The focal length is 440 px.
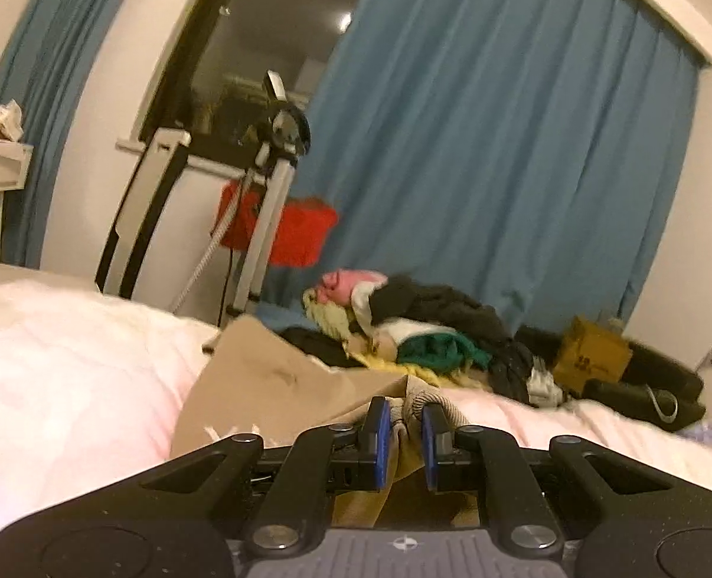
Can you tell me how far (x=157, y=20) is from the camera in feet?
4.426

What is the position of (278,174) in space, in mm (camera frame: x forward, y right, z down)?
(1026, -189, -274)

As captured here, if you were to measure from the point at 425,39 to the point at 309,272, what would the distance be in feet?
3.272

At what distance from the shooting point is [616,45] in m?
1.553

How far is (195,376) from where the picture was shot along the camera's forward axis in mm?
477

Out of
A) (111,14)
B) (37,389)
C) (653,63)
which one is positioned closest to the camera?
(37,389)

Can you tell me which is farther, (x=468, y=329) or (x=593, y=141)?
(x=593, y=141)

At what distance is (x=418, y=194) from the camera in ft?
5.283

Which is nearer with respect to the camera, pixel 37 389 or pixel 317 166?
pixel 37 389

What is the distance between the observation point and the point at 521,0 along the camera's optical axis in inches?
57.93

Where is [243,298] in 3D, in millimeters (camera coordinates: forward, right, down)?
(1090, -286, 24)

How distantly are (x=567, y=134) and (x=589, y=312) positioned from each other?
0.827m

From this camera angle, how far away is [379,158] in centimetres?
156.3

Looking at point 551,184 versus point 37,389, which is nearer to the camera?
point 37,389

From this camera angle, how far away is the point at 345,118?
4.936 ft

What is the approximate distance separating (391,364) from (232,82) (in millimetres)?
1278

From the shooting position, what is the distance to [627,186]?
171.5cm

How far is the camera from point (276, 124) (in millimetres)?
1061

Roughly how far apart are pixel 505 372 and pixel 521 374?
5.1 cm

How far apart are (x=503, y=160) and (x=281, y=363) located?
144.1 centimetres

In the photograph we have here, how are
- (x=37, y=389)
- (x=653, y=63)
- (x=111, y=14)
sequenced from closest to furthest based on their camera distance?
(x=37, y=389) → (x=111, y=14) → (x=653, y=63)

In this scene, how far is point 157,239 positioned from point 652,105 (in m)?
2.300

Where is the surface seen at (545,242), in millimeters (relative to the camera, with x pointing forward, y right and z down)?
(1669, 771, -194)
